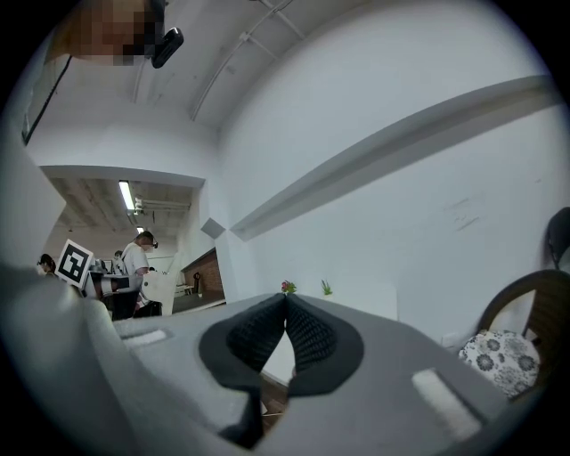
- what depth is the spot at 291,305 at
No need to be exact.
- That's 0.10m.
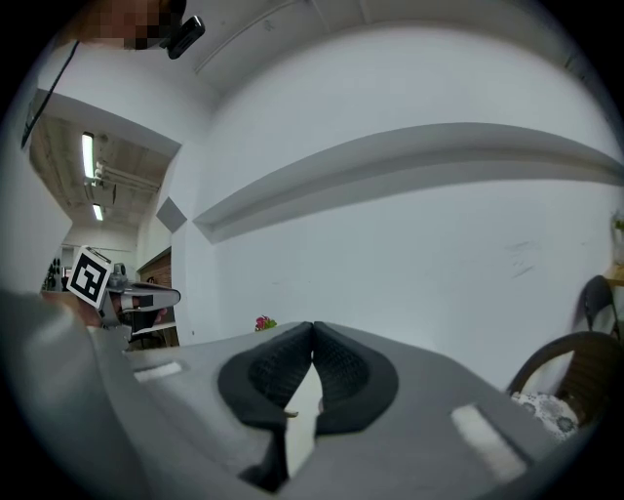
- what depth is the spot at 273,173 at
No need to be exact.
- That's 0.55m.
